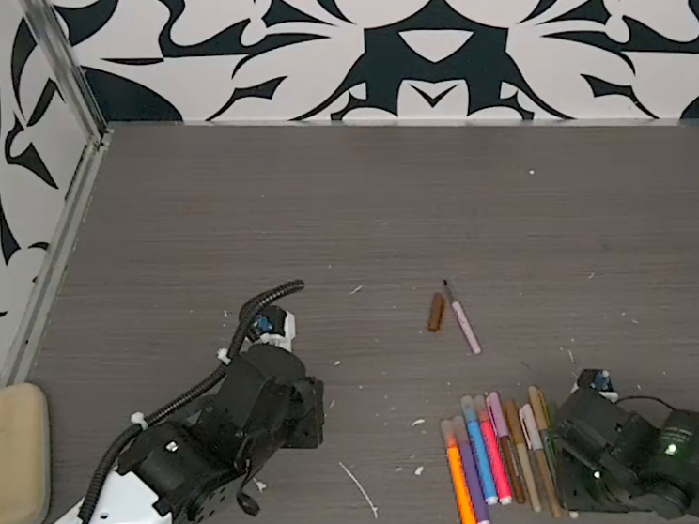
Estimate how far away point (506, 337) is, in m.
0.97
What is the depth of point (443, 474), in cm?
85.9
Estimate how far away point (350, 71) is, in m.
1.20
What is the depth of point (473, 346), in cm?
95.8
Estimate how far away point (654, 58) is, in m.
1.19
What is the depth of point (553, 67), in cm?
119.0
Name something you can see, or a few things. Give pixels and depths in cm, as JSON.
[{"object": "orange highlighter pen", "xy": [459, 485], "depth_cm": 84.1}, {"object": "pink cap brown pen", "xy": [500, 423], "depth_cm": 88.9}, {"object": "purple highlighter pen", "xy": [474, 485], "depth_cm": 84.0}]
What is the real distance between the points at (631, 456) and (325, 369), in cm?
43.7
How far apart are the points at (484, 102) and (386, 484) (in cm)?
66.1
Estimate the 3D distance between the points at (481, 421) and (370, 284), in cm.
25.3
